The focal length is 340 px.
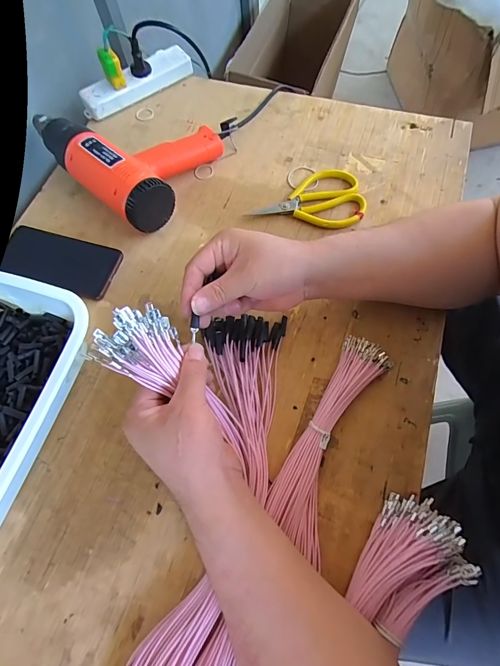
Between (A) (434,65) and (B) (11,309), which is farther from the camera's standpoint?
(A) (434,65)

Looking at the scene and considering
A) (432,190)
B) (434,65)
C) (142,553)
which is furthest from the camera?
(434,65)

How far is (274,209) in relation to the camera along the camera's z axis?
1.566 ft

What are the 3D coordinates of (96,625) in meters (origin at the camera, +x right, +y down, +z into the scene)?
(-0.140, 0.268, 0.314)

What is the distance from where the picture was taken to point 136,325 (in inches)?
11.06

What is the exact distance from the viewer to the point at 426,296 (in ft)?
1.282

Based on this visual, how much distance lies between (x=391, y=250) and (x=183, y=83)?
19.60 inches

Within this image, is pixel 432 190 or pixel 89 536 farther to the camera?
pixel 432 190

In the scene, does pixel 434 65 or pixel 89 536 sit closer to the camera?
pixel 89 536

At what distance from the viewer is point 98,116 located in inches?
21.83

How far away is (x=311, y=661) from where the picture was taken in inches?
8.81

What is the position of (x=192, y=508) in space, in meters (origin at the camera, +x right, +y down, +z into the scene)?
(-0.044, 0.133, 0.260)

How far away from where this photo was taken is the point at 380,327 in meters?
0.417

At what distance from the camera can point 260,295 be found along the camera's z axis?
1.079ft

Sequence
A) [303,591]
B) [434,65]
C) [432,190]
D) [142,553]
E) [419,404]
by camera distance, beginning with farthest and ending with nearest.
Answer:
[434,65] → [432,190] → [419,404] → [142,553] → [303,591]

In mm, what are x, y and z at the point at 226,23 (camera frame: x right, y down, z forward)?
(-72, -931, 1031)

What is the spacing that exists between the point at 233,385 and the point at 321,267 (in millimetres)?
156

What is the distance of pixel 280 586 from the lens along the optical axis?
0.250m

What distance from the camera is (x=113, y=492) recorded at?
358 mm

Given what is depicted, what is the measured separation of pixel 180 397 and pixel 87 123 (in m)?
0.541

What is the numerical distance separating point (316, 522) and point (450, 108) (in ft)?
4.923

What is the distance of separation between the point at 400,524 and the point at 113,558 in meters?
0.274

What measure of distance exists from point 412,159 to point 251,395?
431mm
